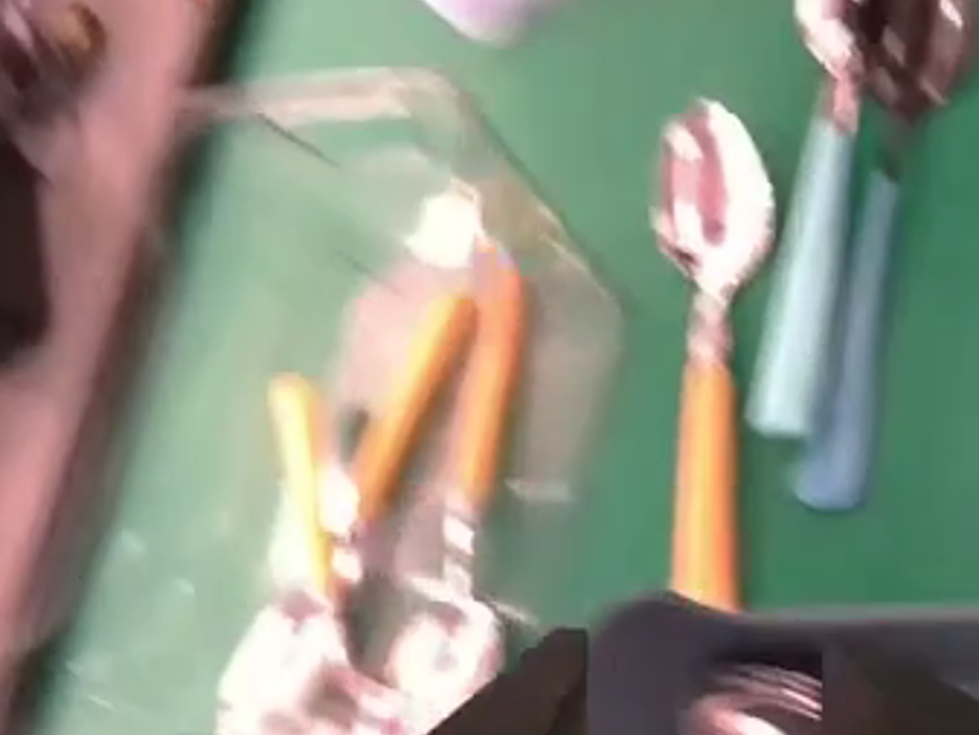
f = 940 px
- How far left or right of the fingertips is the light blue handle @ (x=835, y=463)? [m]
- 0.056 meters to the right
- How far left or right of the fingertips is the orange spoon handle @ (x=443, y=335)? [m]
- 0.084 meters to the left
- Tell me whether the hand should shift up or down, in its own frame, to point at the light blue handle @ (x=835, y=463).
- down
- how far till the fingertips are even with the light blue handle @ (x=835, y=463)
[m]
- 0.186 meters
